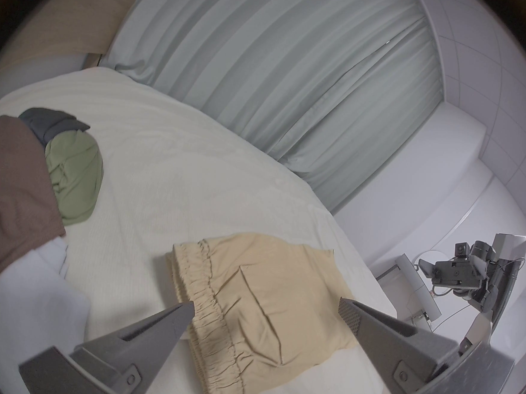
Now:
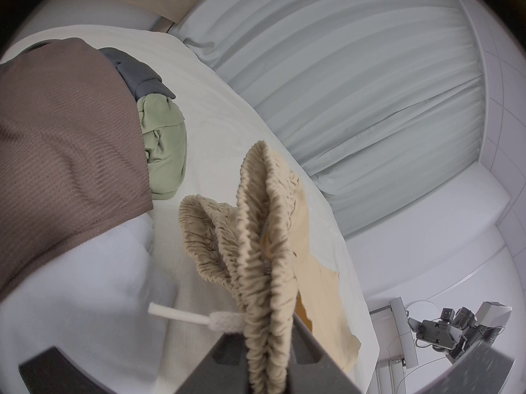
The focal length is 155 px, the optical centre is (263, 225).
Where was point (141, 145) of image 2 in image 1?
[49, 182]
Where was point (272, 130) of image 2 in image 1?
[225, 125]
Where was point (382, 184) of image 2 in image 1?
[354, 148]
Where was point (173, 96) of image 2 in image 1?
[87, 127]
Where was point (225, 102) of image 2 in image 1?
[160, 112]
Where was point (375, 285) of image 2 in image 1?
[376, 249]
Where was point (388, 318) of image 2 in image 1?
[399, 276]
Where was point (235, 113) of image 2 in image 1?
[172, 120]
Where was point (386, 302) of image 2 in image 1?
[392, 262]
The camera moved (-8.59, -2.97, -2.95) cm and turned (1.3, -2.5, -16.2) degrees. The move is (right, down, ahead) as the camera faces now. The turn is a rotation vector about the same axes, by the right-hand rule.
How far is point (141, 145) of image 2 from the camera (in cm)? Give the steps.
In image 1: (49, 182)
Lens distortion: too large to triangulate
Depth ≈ 10.3 cm
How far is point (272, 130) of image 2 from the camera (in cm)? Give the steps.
In image 1: (225, 125)
Lens distortion: too large to triangulate
Depth ≈ 101.7 cm
